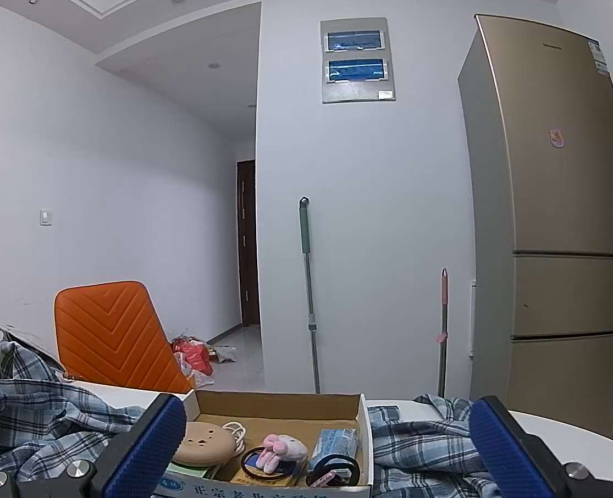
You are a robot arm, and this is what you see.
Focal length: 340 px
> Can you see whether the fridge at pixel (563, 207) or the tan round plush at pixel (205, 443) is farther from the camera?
The more distant is the fridge.
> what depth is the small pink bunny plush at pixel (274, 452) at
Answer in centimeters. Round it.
Close to 29 cm.
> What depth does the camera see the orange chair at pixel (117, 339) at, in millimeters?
About 909 mm.
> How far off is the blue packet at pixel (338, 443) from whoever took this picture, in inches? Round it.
It's 12 in away.
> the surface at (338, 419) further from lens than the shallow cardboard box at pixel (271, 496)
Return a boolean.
True
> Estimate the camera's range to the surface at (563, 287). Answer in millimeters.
Somewhere near 782 mm.
